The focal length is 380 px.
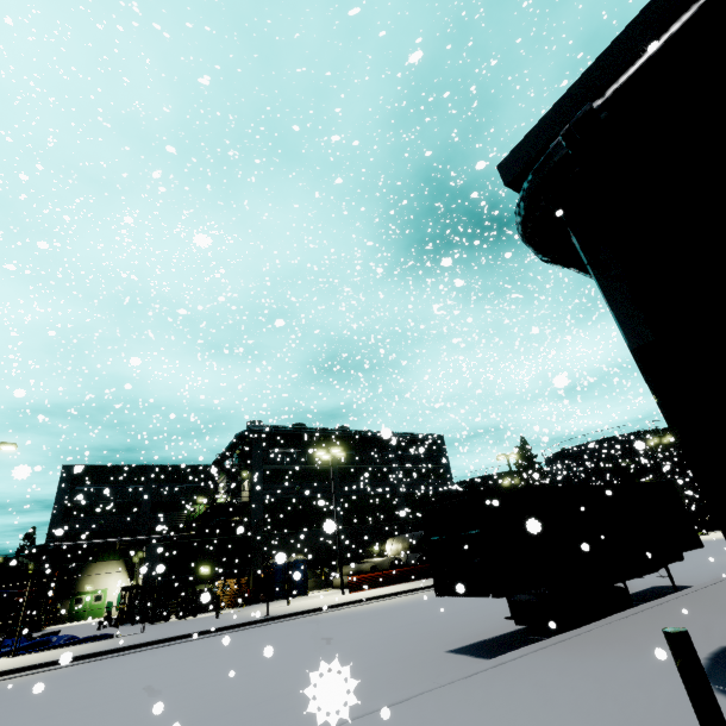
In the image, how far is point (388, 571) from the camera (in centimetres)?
2811

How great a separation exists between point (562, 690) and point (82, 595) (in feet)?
156

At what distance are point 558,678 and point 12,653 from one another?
23.5 m

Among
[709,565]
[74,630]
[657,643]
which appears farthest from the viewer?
[74,630]

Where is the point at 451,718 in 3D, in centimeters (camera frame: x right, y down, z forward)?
(124, 500, 535)

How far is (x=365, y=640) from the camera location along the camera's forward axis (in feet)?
40.3

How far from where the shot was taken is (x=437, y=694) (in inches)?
246

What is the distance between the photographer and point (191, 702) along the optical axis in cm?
844

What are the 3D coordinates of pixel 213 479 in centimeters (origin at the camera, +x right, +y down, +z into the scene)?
(-1906, 1496, 4834)

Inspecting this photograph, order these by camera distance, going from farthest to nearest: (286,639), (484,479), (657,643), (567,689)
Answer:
(484,479) > (286,639) > (657,643) > (567,689)

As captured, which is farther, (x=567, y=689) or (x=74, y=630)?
(x=74, y=630)

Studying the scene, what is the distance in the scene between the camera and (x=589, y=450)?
2016 inches

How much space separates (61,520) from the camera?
38.9 m

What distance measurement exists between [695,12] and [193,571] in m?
37.2

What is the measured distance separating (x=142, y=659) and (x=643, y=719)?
54.0 ft

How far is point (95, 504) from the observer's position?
135 ft

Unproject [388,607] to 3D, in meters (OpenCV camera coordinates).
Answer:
(1.27, 12.32, 19.09)

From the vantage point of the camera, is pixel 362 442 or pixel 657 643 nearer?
pixel 657 643

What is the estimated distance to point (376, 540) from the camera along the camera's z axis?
127 feet

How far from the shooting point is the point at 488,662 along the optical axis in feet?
24.4

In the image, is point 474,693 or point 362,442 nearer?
point 474,693

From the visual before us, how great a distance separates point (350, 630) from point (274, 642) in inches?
112

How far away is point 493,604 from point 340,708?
1819 cm
